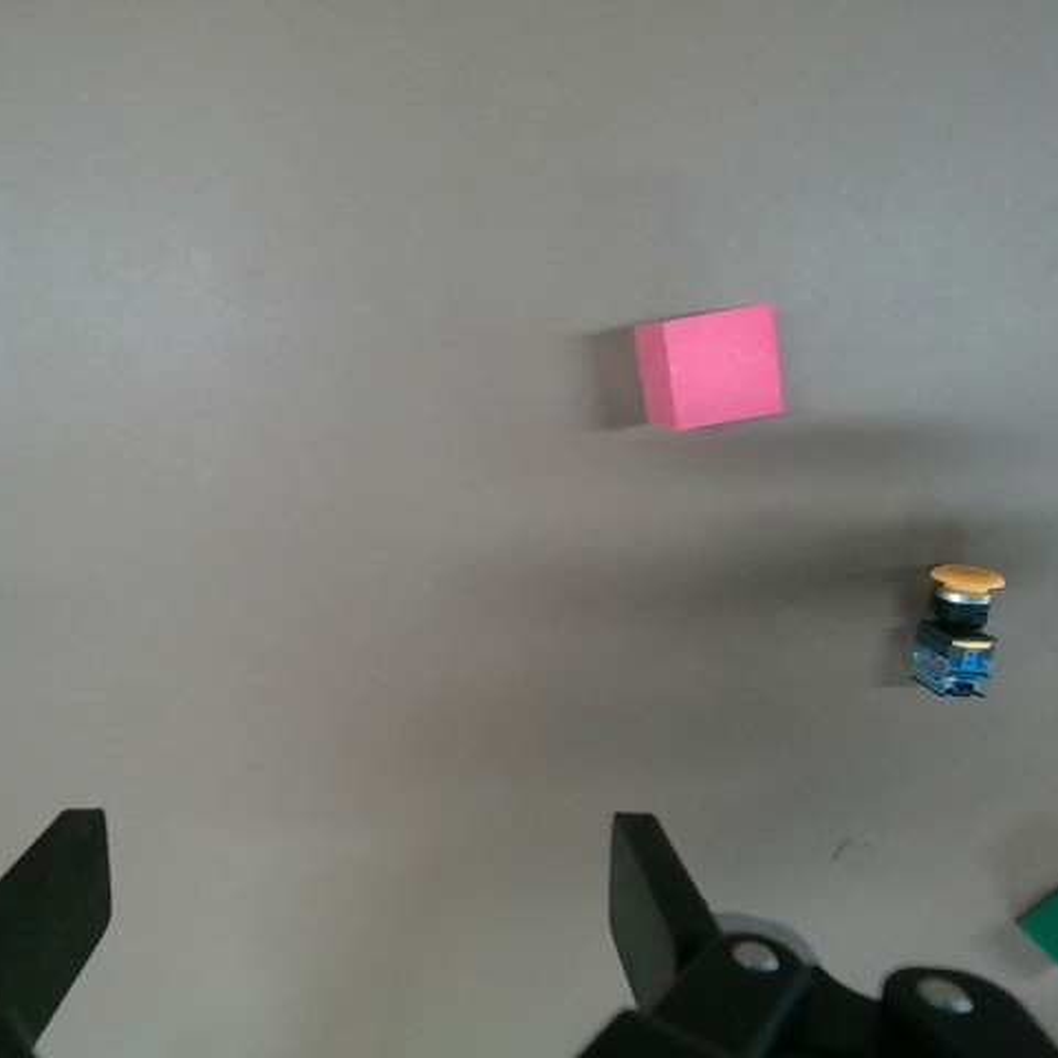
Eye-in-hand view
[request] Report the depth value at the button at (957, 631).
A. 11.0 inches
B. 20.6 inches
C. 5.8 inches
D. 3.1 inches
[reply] B
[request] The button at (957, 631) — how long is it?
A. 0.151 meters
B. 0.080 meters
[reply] B
